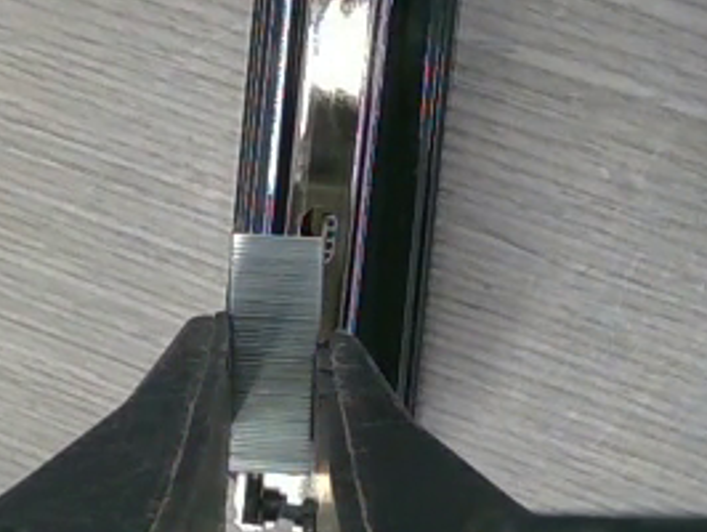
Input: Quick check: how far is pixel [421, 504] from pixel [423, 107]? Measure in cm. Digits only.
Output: 8.0
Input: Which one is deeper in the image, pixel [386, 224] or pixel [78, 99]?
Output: pixel [78, 99]
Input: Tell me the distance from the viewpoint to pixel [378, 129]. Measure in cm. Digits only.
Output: 14.8
